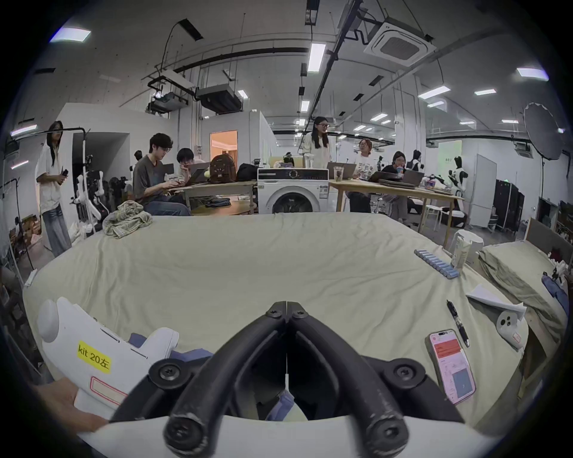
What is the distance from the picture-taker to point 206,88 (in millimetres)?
3550

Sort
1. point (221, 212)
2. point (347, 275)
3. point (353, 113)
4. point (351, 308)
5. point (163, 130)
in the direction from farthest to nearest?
point (353, 113), point (163, 130), point (221, 212), point (347, 275), point (351, 308)

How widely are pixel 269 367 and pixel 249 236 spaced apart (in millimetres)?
622

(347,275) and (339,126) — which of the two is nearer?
(347,275)

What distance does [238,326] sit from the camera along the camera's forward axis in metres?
0.272

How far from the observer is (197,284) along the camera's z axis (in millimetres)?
375

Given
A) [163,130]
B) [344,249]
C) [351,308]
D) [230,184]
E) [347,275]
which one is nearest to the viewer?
[351,308]

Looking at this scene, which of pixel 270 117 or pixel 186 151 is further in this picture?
pixel 270 117

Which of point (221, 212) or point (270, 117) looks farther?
point (270, 117)

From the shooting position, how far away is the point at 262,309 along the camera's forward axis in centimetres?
31.7

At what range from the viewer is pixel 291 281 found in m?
0.406

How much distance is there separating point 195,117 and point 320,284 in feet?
22.642

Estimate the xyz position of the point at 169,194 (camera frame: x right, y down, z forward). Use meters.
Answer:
(-1.260, -0.366, 1.518)

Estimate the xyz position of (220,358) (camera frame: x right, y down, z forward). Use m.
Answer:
(-0.027, 0.053, 0.053)

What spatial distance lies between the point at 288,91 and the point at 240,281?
7.951 m

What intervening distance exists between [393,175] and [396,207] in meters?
0.645

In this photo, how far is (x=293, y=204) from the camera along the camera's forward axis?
1.449m

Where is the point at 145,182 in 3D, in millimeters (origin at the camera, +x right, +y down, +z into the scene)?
(-1360, -454, 1229)

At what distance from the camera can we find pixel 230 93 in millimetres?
3916

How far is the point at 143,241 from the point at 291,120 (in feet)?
26.184

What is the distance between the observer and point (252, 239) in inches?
25.37

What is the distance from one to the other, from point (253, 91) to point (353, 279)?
8053 millimetres

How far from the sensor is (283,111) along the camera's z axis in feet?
21.170
